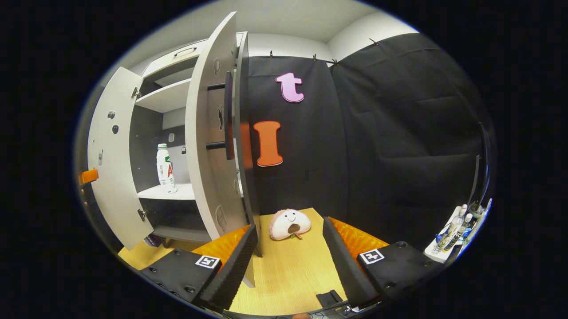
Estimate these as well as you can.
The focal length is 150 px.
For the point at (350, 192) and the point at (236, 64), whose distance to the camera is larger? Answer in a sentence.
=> The point at (350, 192) is more distant.
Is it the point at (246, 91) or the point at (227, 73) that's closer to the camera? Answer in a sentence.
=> That's the point at (227, 73).
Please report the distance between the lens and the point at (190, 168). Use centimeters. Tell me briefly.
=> About 14.7 cm.
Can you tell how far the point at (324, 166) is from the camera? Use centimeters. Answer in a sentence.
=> The point at (324, 166) sits about 102.0 cm away.
